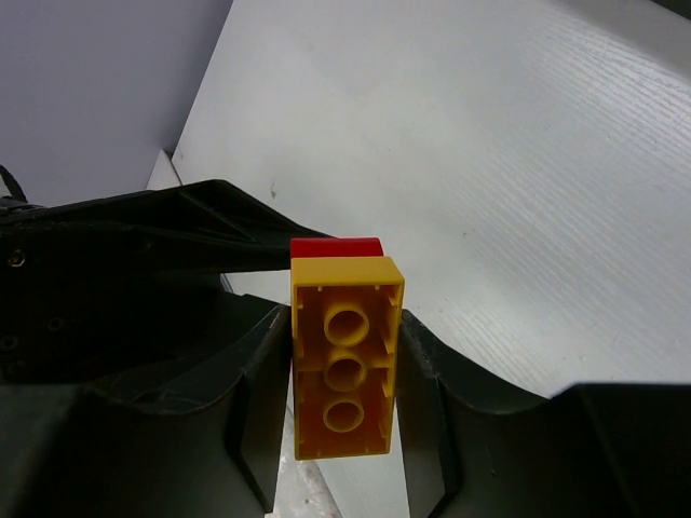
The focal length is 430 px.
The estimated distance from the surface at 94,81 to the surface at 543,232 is 25.1 inches.
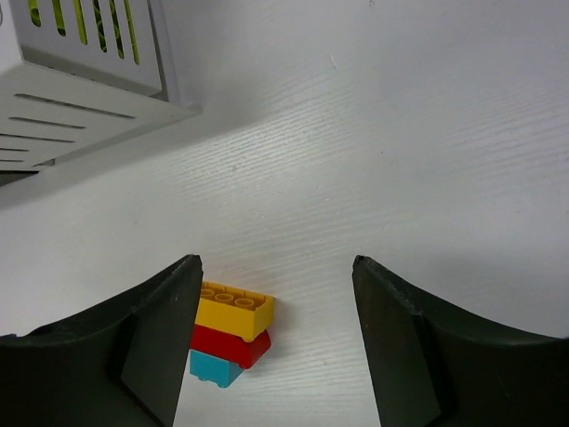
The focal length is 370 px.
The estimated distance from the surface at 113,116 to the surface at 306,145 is 5.0 inches.
